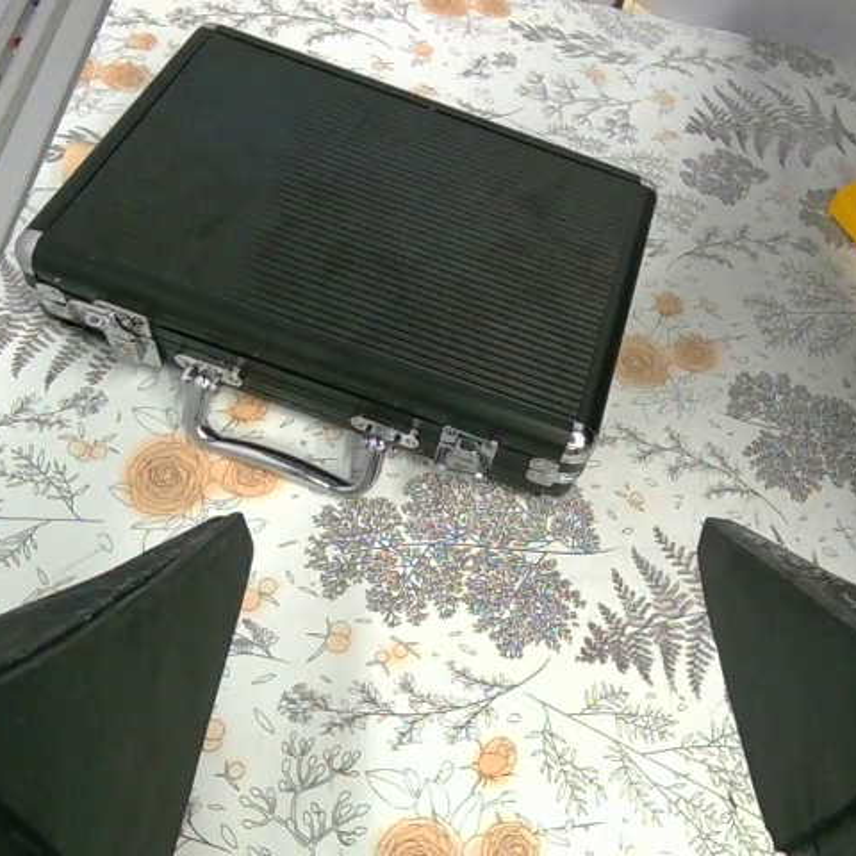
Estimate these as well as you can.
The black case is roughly 29.0 centimetres across.
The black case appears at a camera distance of 39.9 centimetres.
